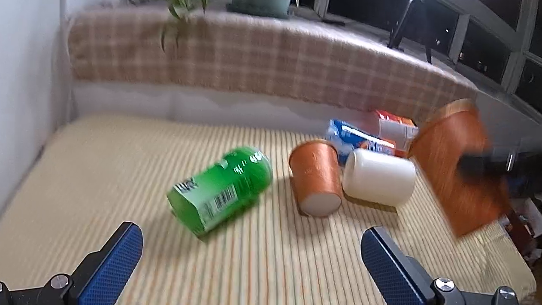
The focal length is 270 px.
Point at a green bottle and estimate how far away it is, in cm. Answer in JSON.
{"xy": [218, 193], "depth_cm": 26.6}
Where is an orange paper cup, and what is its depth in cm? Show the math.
Position in the image: (313, 162)
Endpoints: (310, 140), (321, 216)
Apparent size = √((321 - 310)² + (216 - 140)²) = 77 px
True size ≈ 10.1 cm
Distance = focal length × true size / apparent size = 270 × 10.1 / 77 = 35.4 cm
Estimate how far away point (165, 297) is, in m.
0.210
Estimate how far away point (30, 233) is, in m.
0.222
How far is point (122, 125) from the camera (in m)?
0.441
